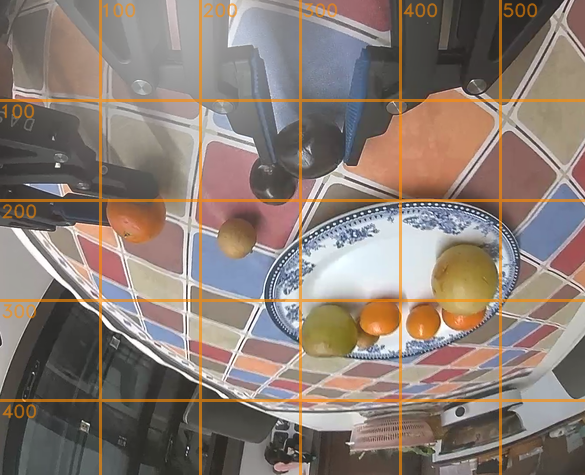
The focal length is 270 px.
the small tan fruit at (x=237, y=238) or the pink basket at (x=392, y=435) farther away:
the pink basket
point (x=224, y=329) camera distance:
30cm
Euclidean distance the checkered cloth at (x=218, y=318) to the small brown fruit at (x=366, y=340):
16cm
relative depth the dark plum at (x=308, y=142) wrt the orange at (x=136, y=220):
-4cm
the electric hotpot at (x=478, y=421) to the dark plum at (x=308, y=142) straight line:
76cm
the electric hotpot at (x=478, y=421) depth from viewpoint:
44cm
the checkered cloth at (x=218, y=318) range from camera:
28cm
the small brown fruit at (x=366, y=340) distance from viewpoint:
23cm
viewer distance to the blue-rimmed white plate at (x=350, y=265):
19cm
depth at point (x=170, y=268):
23cm
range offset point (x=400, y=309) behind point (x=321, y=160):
12cm
